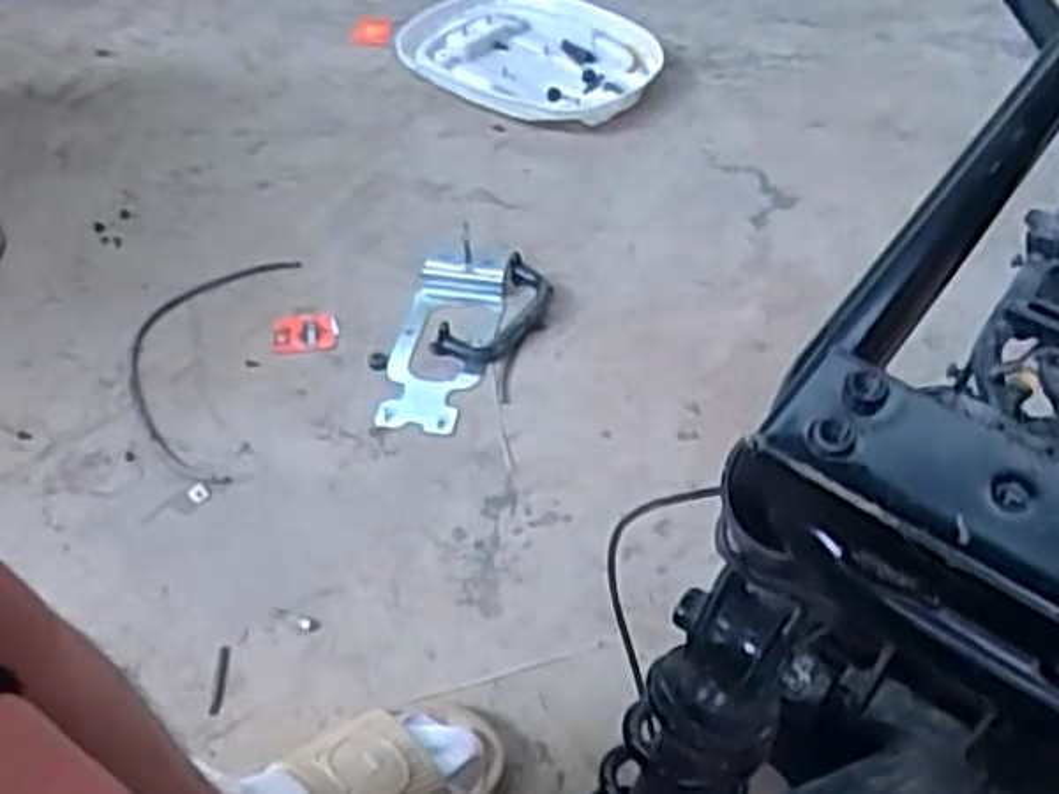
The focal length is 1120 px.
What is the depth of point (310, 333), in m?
1.201
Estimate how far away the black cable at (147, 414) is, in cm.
118.2
